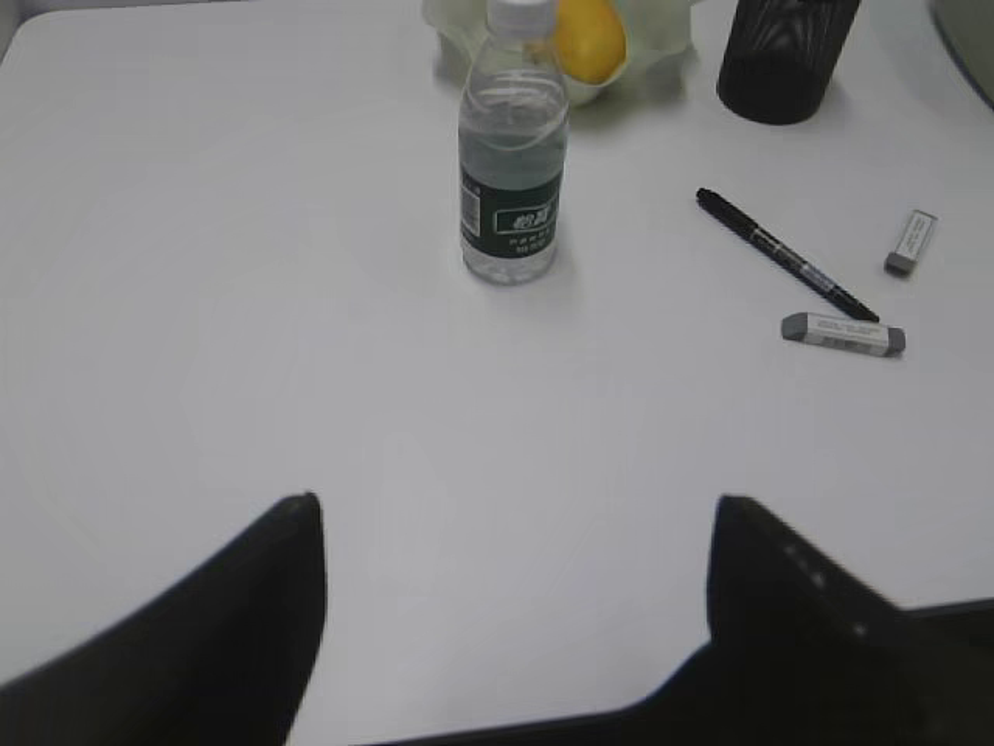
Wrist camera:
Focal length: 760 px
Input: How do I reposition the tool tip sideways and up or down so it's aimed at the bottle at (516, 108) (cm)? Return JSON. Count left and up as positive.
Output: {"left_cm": -0.5, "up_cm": 5.0}
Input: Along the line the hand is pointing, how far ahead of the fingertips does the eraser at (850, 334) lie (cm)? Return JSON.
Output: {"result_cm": 31.2}
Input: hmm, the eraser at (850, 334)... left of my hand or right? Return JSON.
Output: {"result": "right"}
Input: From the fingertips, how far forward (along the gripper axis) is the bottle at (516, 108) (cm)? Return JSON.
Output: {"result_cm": 29.3}
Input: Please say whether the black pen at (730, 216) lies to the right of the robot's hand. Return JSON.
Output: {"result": true}
